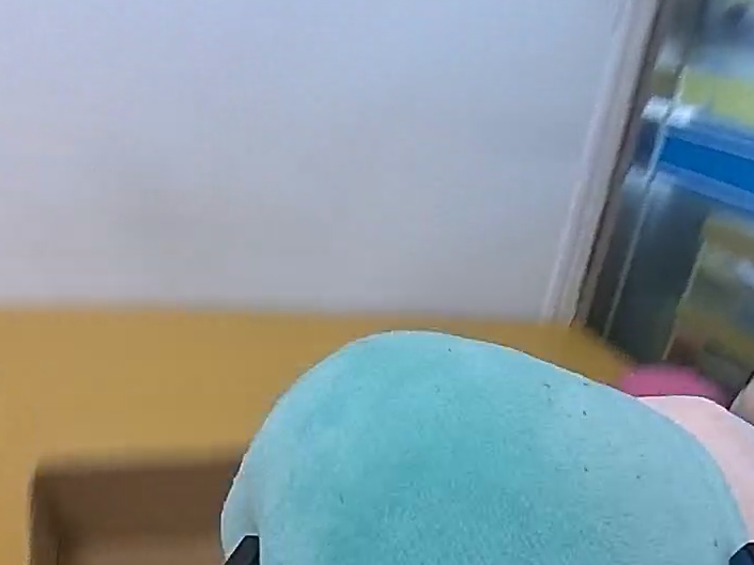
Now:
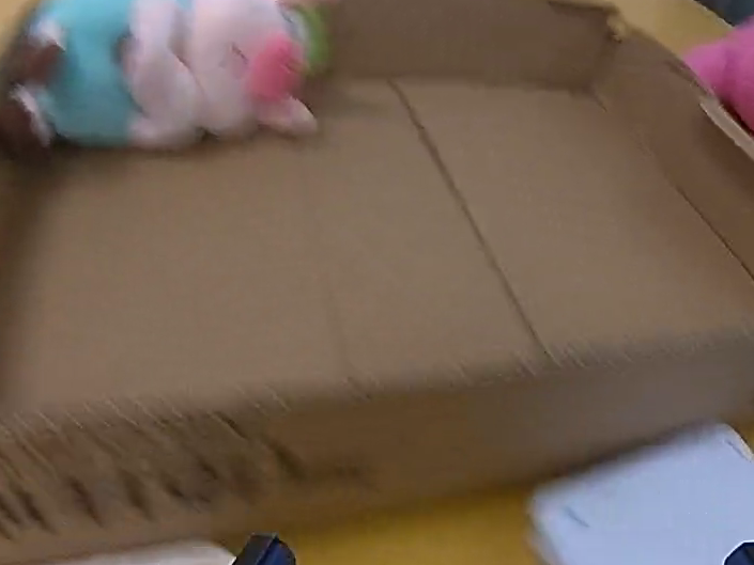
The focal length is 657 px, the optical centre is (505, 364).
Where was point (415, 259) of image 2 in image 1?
out of view
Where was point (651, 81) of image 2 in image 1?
hidden
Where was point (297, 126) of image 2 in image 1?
out of view
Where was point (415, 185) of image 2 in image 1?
out of view
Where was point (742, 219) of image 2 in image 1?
out of view
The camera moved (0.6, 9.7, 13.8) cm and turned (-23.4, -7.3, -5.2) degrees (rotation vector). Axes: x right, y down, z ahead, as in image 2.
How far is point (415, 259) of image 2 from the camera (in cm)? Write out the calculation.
Same point in image 1: out of view, so can't triangulate
Depth ≈ 31.4 cm
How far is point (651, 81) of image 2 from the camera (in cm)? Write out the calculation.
Same point in image 1: hidden, so can't triangulate
Depth ≈ 45.2 cm
